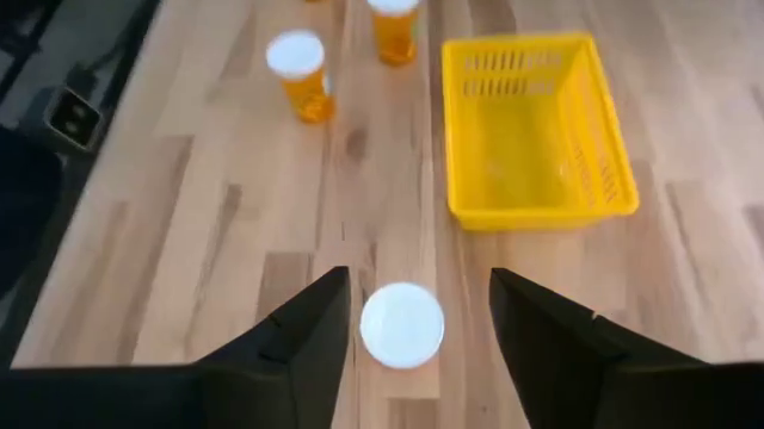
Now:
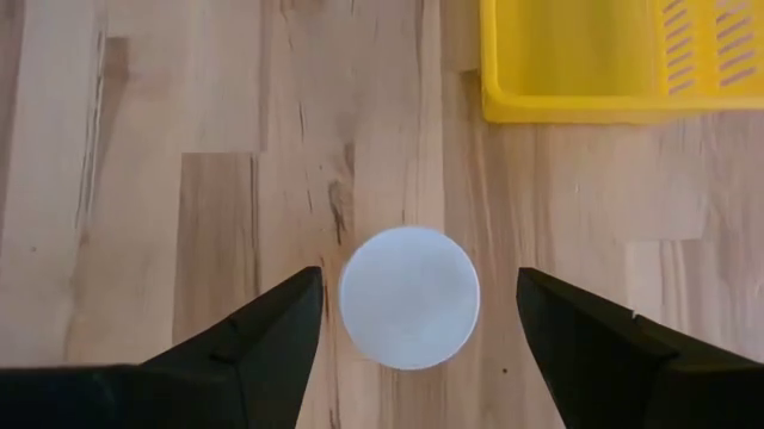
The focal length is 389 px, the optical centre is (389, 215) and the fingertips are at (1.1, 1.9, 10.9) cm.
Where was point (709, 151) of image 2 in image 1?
[623, 250]
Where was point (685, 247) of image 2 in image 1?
[615, 315]
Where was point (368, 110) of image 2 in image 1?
[386, 224]
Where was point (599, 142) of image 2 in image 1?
[542, 243]
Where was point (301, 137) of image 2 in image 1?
[342, 242]
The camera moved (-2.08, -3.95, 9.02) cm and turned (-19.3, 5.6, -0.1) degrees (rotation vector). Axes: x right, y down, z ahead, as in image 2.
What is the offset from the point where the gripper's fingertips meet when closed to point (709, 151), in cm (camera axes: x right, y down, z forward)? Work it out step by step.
Same point in image 1: (623, 250)
Lens distortion: small
Without the rotation = (623, 250) rotated by (19.3, -5.6, 0.1) degrees = (579, 119)
Disparity in x = 579 − 709 = -130 px
Pixels from centre = 579 − 389 = 190 px
Depth = (focal length × move right − pixels from centre × move ahead) ÷ disparity = (389 × (-2.08) − 190 × 9.02) ÷ (-130) = (-809.12 − 1713.8) ÷ (-130) = -2522.92 ÷ (-130) = 19.4 cm
Right of the camera ≈ 16.2 cm
Down from the camera ≈ -3.2 cm
From the fingertips = (right, down, depth) − fingertips = (16.2, -3.2, 19.4) − (1.1, 1.9, 10.9) = (15.1, -5.1, 8.5) cm
Between the fingers? no
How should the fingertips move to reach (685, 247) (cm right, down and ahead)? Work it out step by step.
Same point in image 1: (615, 315)
Lens distortion: small
Without the rotation = (615, 315) rotated by (19.3, -5.6, 0.1) degrees = (561, 180)
Disparity in x = 561 − 685 = -124 px
Pixels from centre = 561 − 389 = 172 px
Depth = (focal length × move right − pixels from centre × move ahead) ÷ disparity = (389 × (-2.08) − 172 × 9.02) ÷ (-124) = (-809.12 − 1551.44) ÷ (-124) = -2360.56 ÷ (-124) = 19.0 cm
Right of the camera ≈ 14.7 cm
Down from the camera ≈ 1.6 cm
From the fingertips = (right, down, depth) − fingertips = (14.7, 1.6, 19.0) − (1.1, 1.9, 10.9) = (13.6, -0.3, 8.1) cm
Between the fingers? no
